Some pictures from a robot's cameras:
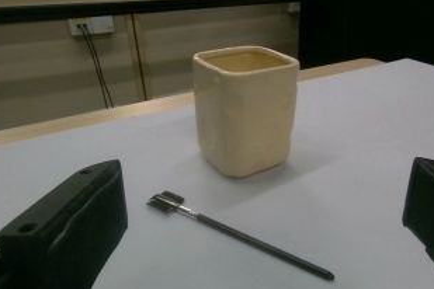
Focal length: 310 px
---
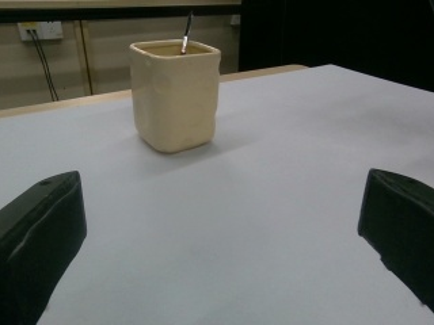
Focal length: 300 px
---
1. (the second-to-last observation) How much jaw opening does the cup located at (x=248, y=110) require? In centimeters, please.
9.5 cm.
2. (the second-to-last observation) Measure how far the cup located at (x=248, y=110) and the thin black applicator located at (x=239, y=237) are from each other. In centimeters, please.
10.5 cm.
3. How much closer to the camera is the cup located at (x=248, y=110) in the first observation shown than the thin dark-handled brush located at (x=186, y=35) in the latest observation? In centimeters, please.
8.8 cm.
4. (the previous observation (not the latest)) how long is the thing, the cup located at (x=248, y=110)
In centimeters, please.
13.5 cm.
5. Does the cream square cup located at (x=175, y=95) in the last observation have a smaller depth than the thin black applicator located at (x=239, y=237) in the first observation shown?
No.
